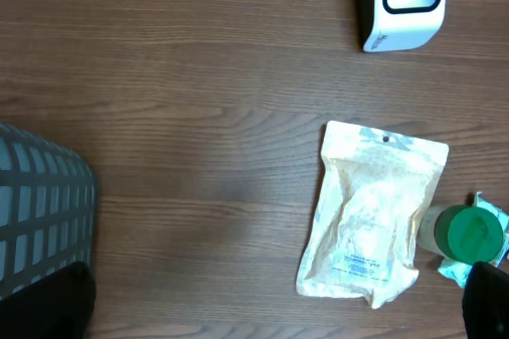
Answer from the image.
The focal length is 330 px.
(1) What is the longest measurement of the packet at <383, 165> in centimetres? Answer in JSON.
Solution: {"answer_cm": 21.9}
